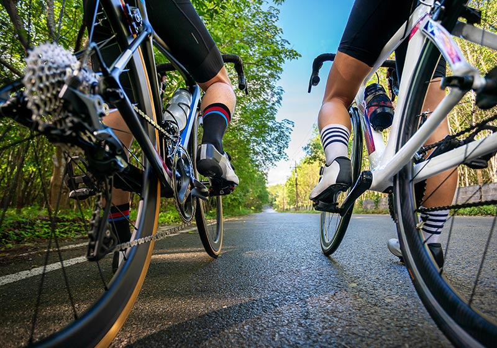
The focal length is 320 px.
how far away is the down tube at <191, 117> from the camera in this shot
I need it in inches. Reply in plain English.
Somewhere near 47.9 in.

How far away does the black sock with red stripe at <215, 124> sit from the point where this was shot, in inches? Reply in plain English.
That's 46.7 in.

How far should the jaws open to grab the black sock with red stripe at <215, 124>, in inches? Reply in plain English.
Approximately 3.5 in.

